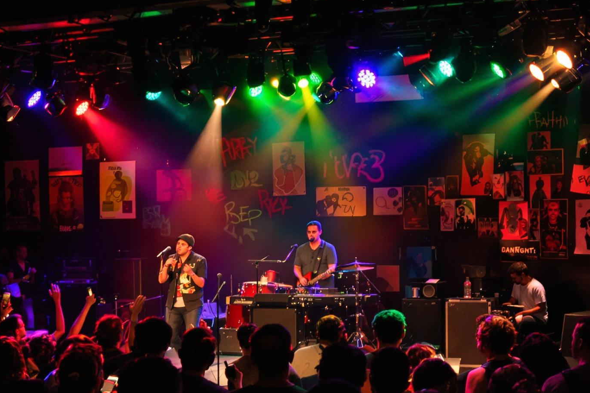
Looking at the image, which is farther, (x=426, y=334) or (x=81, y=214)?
(x=81, y=214)

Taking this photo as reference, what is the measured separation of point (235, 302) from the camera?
1047 cm

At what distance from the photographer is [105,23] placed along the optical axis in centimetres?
820

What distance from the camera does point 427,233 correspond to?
11918mm

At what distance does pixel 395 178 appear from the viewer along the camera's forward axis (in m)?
12.1

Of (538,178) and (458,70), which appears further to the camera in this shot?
(538,178)

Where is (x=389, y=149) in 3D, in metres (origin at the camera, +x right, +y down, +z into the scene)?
(1.42, -0.71, 12.08)

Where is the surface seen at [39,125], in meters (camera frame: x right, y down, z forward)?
(-4.39, -1.24, 13.19)

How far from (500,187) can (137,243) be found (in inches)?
229

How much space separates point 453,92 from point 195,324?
5.06 meters

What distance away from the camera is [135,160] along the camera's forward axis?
12939mm

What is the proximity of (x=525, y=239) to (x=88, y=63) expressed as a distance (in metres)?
6.58

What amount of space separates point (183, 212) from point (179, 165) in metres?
0.76

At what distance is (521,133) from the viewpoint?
11.6 m

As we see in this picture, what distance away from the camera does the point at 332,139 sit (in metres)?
12.3

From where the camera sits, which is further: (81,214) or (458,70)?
(81,214)

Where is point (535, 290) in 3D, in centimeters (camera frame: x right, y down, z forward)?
(318, 126, 1066)

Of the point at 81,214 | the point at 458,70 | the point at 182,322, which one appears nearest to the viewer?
the point at 458,70

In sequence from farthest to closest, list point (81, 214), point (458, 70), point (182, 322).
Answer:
point (81, 214)
point (182, 322)
point (458, 70)

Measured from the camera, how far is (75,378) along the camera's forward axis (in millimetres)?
3084

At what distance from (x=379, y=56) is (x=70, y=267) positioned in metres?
6.46

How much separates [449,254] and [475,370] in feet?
24.9

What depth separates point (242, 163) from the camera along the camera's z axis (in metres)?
12.6
